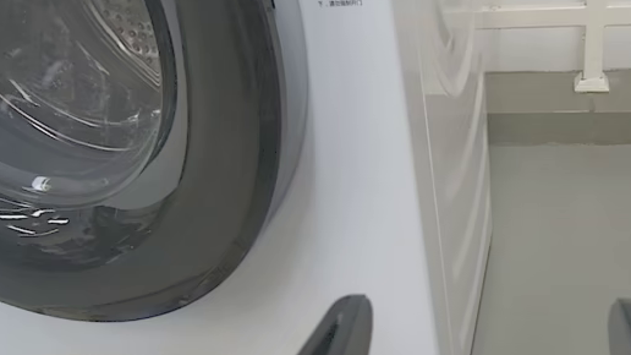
additional distance the spot at pixel <493, 47> beyond the spot at pixel <456, 180> - 635 mm
the spot at pixel <409, 247> vs the spot at pixel <149, 124> farther - the spot at pixel <149, 124>
farther from viewpoint the spot at pixel <443, 63> vs the spot at pixel <542, 207> - the spot at pixel <542, 207>
the spot at pixel <9, 241> camera range - 548 mm
estimated 3D distance, the spot at pixel <409, 247> to the spot at pixel <542, 207> - 575 mm
